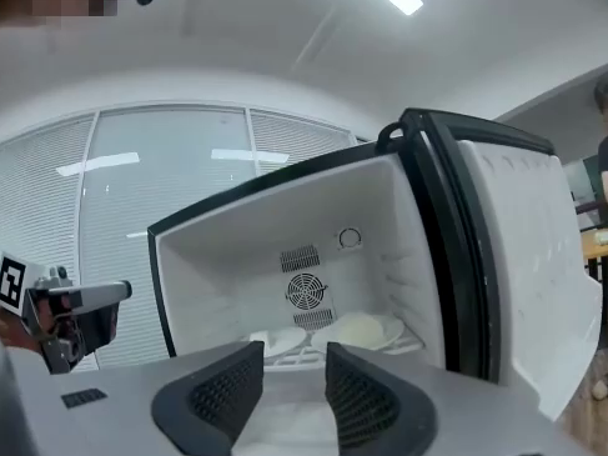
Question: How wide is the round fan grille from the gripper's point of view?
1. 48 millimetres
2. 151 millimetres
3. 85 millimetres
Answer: 3

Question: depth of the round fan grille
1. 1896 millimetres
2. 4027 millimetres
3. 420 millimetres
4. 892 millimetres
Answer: 3

